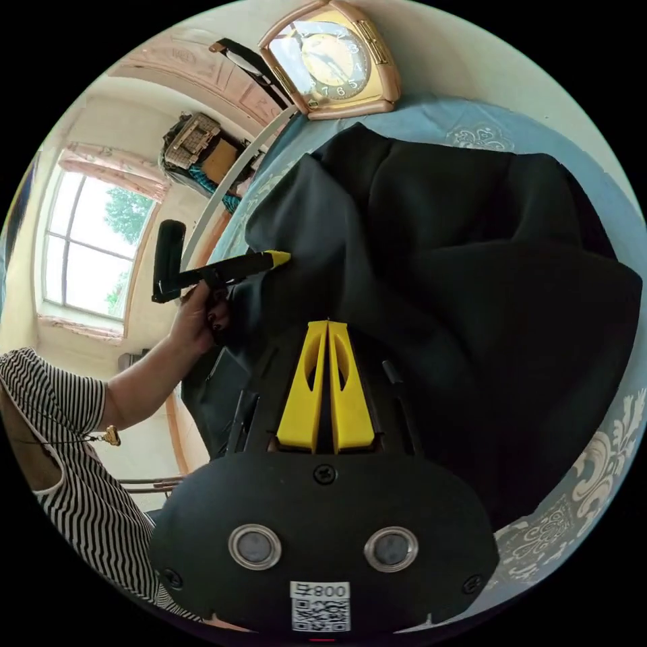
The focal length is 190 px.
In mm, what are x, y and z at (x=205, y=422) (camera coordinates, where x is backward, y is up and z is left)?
(-410, -254, 328)

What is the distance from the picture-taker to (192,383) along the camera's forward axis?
1.508 ft

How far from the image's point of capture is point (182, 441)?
98.76 inches

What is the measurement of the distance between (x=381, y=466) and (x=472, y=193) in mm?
191

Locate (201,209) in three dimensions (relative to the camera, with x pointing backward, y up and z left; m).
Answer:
(-2.012, 1.669, 1.781)

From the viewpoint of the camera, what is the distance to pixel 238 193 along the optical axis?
157.5 cm

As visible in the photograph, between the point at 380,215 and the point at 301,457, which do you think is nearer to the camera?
the point at 301,457

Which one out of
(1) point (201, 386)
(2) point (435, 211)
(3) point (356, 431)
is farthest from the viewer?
(1) point (201, 386)

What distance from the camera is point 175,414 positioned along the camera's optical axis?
285.3cm

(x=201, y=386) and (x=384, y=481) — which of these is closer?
(x=384, y=481)

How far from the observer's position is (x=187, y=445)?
234.3cm

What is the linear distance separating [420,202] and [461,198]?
0.038 metres

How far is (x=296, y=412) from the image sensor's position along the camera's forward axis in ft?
0.220

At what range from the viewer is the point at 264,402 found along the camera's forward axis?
0.229 feet

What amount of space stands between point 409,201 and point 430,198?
21 millimetres

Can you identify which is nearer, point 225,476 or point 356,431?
point 225,476

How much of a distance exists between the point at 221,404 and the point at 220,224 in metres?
2.941

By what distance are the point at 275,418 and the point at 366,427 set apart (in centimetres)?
3.4

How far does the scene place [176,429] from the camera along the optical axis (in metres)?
2.672

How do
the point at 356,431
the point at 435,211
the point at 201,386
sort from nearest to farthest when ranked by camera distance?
the point at 356,431 < the point at 435,211 < the point at 201,386

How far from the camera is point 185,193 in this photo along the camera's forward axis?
171.6 centimetres

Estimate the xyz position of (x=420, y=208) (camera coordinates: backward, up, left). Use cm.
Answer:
(-13.7, 10.6, -8.4)

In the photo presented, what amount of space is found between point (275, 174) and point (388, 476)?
676mm
